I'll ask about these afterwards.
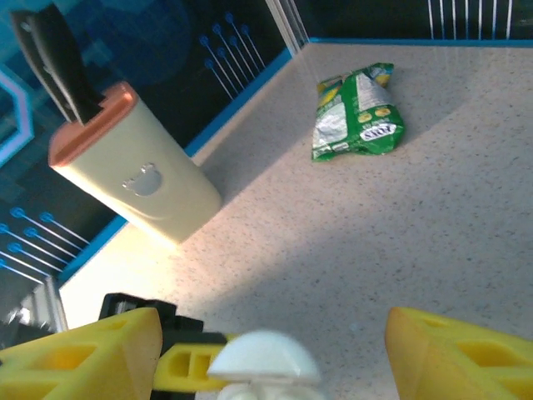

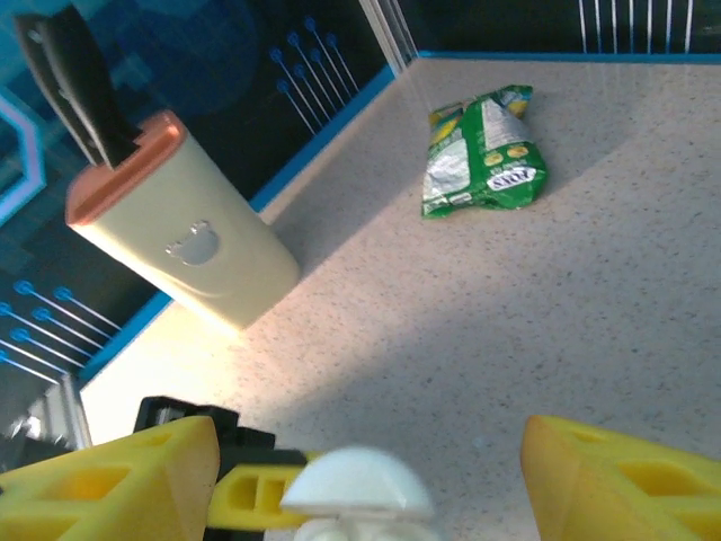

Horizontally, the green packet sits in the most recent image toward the right.
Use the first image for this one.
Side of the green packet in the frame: right.
